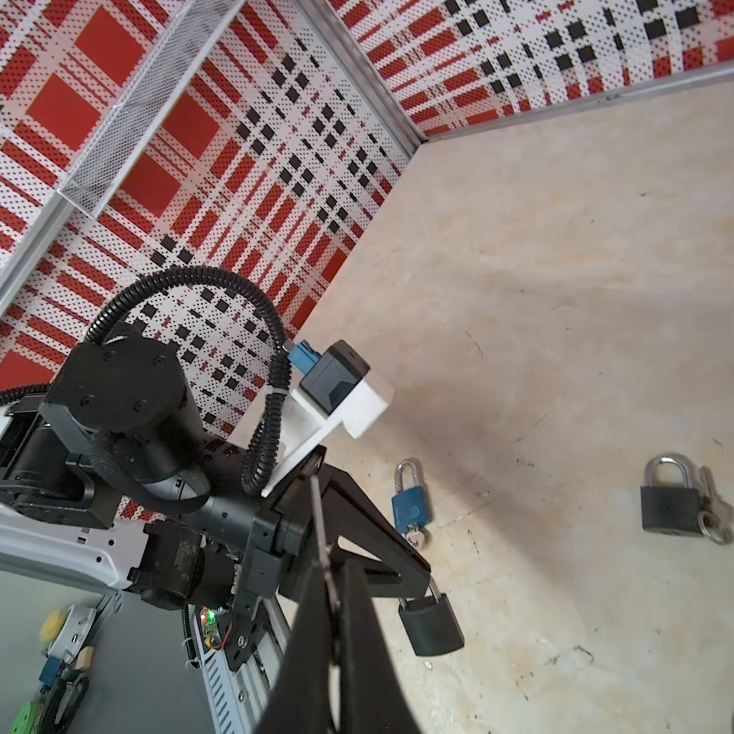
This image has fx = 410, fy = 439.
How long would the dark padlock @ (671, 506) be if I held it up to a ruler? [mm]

54

